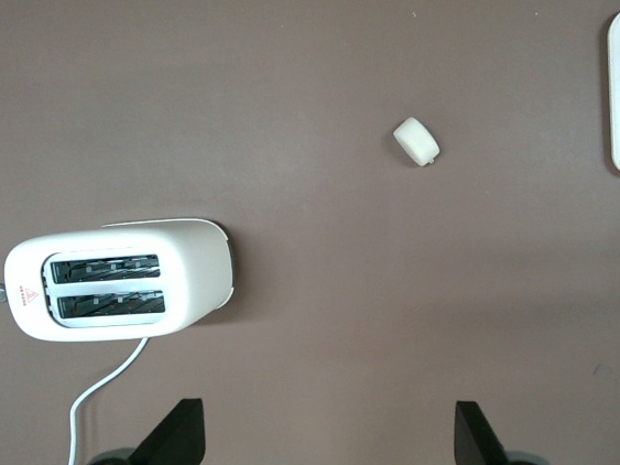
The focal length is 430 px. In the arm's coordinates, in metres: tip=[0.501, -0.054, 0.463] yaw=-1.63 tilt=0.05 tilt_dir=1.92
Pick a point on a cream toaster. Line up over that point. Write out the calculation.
Cream toaster: at (116, 280)
Going straight down, the gripper lands at: (364, 272)
Error right in the picture ≈ -0.282 m
Error up in the picture ≈ 0.013 m
Picture right, in the arm's axes = (cos(yaw), sin(yaw)) = (cos(-1.63), sin(-1.63)) = (-0.059, -0.998)
Picture up, in the arm's axes = (-sin(yaw), cos(yaw)) = (0.998, -0.059)
Move = error right · picture right + error up · picture up = -0.282 · (-0.059, -0.998) + 0.013 · (0.998, -0.059) = (0.030, 0.281) m
Goal = tip + move = (0.501, -0.054) + (0.030, 0.281) = (0.531, 0.227) m
Length of the move = √(0.030² + 0.281²) = 0.283 m
Lined up already (within 0.02 m)? 0.283 ≥ 0.02, so no
